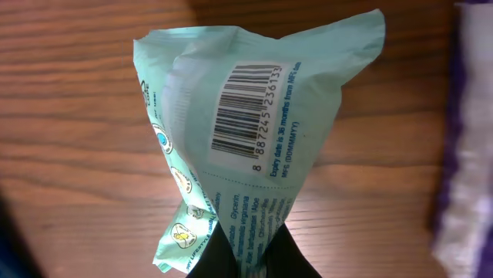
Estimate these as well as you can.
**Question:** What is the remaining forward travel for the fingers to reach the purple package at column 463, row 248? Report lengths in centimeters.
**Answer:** 3.7 cm

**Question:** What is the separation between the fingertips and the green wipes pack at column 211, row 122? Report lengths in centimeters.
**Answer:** 4.4 cm

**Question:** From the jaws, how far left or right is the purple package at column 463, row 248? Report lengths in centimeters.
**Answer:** 13.1 cm to the right

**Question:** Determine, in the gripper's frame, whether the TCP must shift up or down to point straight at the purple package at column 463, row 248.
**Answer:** down

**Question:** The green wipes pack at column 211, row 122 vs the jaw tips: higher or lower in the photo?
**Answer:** higher

